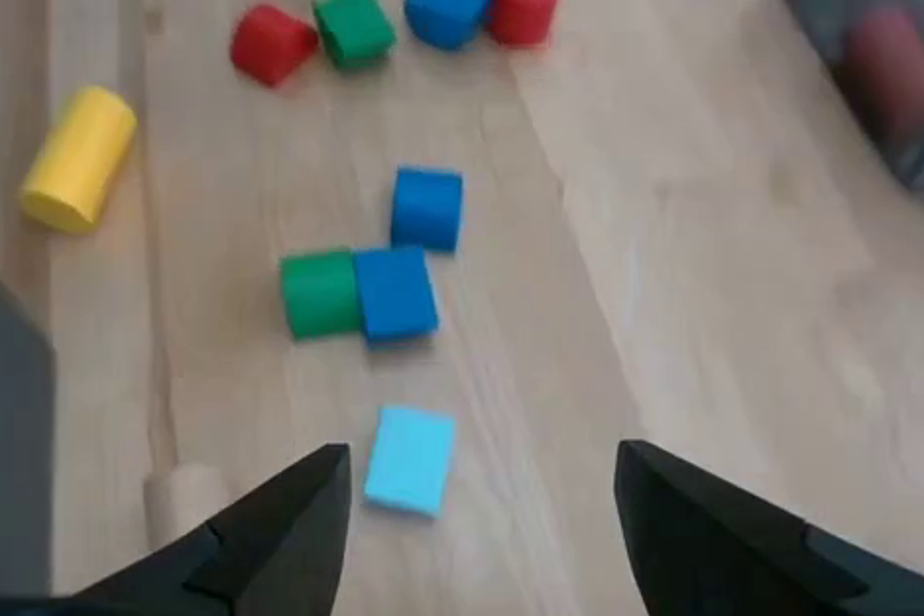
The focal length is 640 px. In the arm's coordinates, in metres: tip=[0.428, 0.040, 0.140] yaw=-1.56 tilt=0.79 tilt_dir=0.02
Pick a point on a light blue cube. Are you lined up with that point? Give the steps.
Light blue cube: pixel (411, 459)
Where the gripper would land, going straight down: (461, 565)
Error right in the picture ≈ -0.018 m
Error up in the picture ≈ 0.035 m
Picture right, in the arm's axes = (cos(yaw), sin(yaw)) = (cos(-1.56), sin(-1.56)) = (0.011, -1.000)
Picture up, in the arm's axes = (-sin(yaw), cos(yaw)) = (1.000, 0.011)
Move = error right · picture right + error up · picture up = -0.018 · (0.011, -1.000) + 0.035 · (1.000, 0.011) = (0.035, 0.018) m
New position = tip + move = (0.428, 0.040) + (0.035, 0.018) = (0.463, 0.058) m
Distance to move = √(0.035² + 0.018²) = 0.039 m
Lined up (within 0.02 m)? 0.039 ≥ 0.02, so no
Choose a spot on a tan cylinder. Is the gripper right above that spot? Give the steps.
Tan cylinder: pixel (193, 491)
Where the gripper would land, going straight down: (461, 565)
Error right in the picture ≈ -0.092 m
Error up in the picture ≈ 0.020 m
Picture right, in the arm's axes = (cos(yaw), sin(yaw)) = (cos(-1.56), sin(-1.56)) = (0.011, -1.000)
Picture up, in the arm's axes = (-sin(yaw), cos(yaw)) = (1.000, 0.011)
Move = error right · picture right + error up · picture up = -0.092 · (0.011, -1.000) + 0.020 · (1.000, 0.011) = (0.019, 0.092) m
New position = tip + move = (0.428, 0.040) + (0.019, 0.092) = (0.447, 0.132) m
Distance to move = √(0.019² + 0.092²) = 0.094 m
Lined up (within 0.02 m)? 0.094 ≥ 0.02, so no
